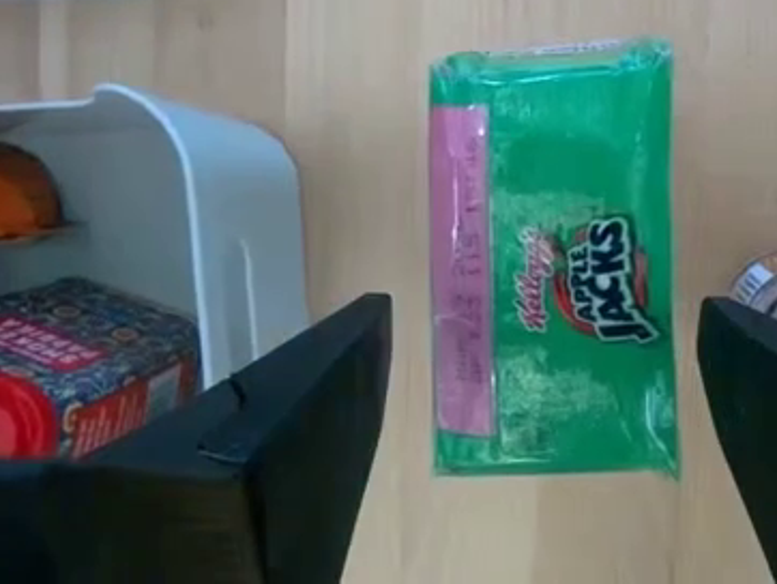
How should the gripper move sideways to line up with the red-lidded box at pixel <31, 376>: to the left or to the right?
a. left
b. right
a
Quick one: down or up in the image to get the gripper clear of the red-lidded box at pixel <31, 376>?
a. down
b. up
b
